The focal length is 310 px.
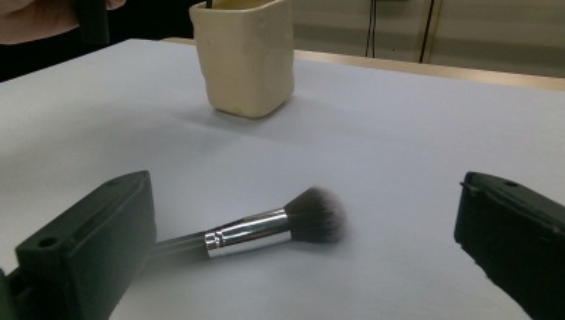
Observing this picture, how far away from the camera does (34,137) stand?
332 millimetres

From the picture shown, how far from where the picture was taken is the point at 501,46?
1249 millimetres

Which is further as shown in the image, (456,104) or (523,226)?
(456,104)

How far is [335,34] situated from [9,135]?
1.419 metres

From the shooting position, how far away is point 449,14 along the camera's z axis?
1273 mm

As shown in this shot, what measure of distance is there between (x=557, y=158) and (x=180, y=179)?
0.302m

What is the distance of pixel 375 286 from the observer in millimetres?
169

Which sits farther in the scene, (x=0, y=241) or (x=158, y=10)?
(x=158, y=10)

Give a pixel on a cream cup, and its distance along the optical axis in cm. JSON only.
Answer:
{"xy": [245, 54], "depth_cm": 28.2}

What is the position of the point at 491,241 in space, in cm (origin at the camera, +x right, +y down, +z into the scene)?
(5.2, 2.0, 7.7)

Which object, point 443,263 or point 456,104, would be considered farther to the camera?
point 456,104

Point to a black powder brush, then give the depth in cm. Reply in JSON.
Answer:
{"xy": [259, 232], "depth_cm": 18.8}

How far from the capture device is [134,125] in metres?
0.336

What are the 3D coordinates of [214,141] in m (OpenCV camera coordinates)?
(-0.067, -0.018, 0.300)

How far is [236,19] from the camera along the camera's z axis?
0.265 meters

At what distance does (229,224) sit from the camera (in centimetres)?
19.2

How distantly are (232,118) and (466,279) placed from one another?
0.252 m

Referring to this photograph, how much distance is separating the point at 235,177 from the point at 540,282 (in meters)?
0.209

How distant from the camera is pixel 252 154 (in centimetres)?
27.8
